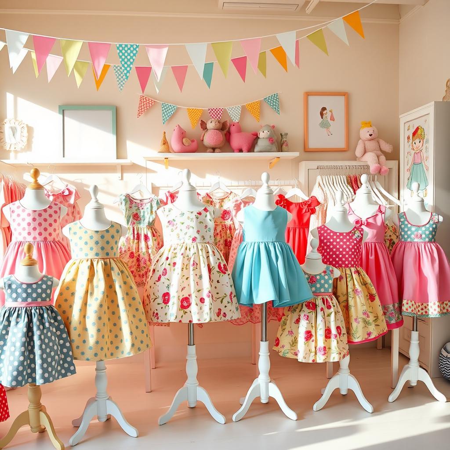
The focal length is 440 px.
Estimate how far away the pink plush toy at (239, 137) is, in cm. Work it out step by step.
Edges: (226, 132), (253, 145)
Physical size ≈ 24.4 cm
Apparent size = √((253 − 226)² + (145 − 132)²) = 30 px
Depth = focal length × physical size ÷ apparent size = 440 × 24.4 ÷ 30 = 357.9 cm
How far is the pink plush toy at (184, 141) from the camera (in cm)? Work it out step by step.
Edges: (178, 124), (178, 153)
Physical size ≈ 22.5 cm
Apparent size = 153 − 124 = 29 px
Depth = focal length × physical size ÷ apparent size = 440 × 22.5 ÷ 29 = 341.4 cm
